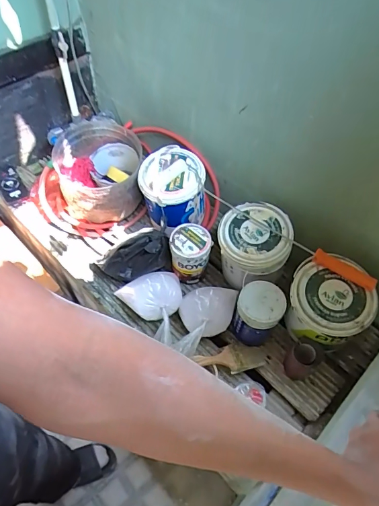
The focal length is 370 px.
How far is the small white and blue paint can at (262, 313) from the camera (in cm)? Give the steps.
Opposite edges: (258, 280), (258, 346)
True size ≈ 16.4 cm
Size in the image = 346 - 280 = 66 px
Depth = focal length × true size / size in the image = 370 × 16.4 / 66 = 91.9 cm
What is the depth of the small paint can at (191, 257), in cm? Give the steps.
Opposite edges: (191, 223), (191, 284)
True size ≈ 16.8 cm
Size in the image = 284 - 223 = 61 px
Depth = focal length × true size / size in the image = 370 × 16.8 / 61 = 101.9 cm
